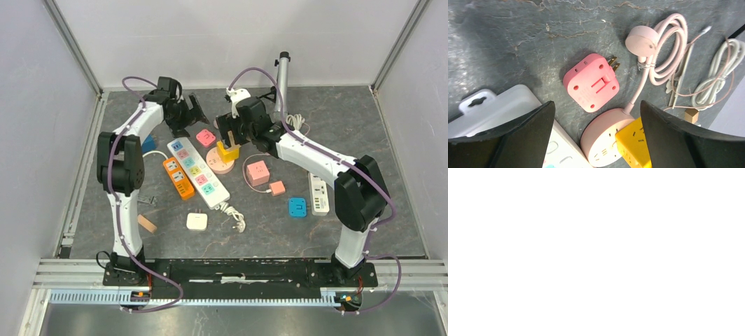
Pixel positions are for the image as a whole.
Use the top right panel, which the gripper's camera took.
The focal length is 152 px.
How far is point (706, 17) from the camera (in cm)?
25.5
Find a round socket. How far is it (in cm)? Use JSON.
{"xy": [600, 141], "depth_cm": 21.5}
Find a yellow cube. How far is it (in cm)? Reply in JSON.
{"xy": [631, 147], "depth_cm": 20.6}
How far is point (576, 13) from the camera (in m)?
0.143
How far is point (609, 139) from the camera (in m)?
0.223
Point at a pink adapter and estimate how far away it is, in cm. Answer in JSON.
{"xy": [591, 87], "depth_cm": 17.5}
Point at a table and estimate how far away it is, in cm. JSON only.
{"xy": [518, 42], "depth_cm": 12.9}
